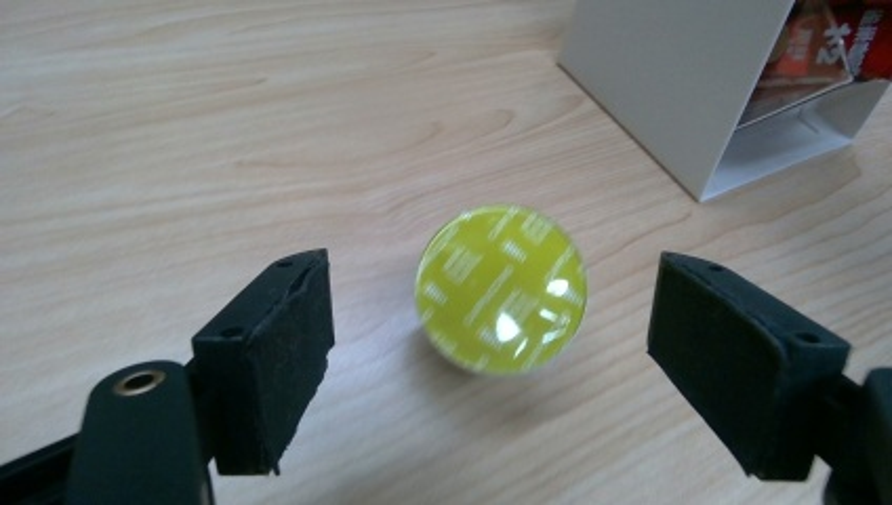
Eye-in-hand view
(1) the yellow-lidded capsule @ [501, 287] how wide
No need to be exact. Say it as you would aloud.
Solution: Five centimetres
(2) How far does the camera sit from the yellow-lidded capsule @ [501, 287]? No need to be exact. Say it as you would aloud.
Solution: Fourteen centimetres
